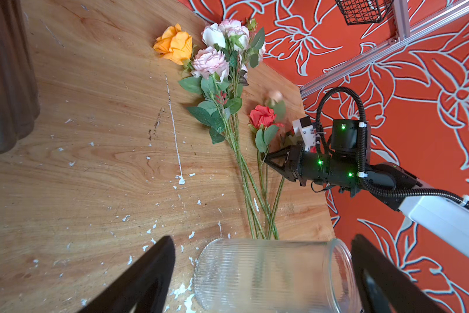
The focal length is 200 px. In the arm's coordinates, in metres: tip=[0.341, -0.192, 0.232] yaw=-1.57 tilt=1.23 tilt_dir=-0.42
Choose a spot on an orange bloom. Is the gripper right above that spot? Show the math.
Orange bloom: pixel (174, 45)
Spot straight below the gripper: (106, 260)
Gap right in the image: about -0.019 m, after correcting for the viewing angle (in raw pixels, the point is right of the landing spot)
Gap up in the image: about 0.286 m
Image right, in the arm's axes = (cos(yaw), sin(yaw)) = (cos(-1.57), sin(-1.57)) = (0.001, -1.000)
Image up, in the arm's axes = (-sin(yaw), cos(yaw)) = (1.000, 0.001)
Move = gap right * image right + gap up * image up = -0.019 * (0.001, -1.000) + 0.286 * (1.000, 0.001) = (0.286, 0.019) m
Goal = tip + move = (0.341, -0.192) + (0.286, 0.019) = (0.627, -0.173) m
Length of the move = sqrt(0.286^2 + 0.019^2) = 0.287 m
Lined up (within 0.02 m)? 0.287 >= 0.02, so no
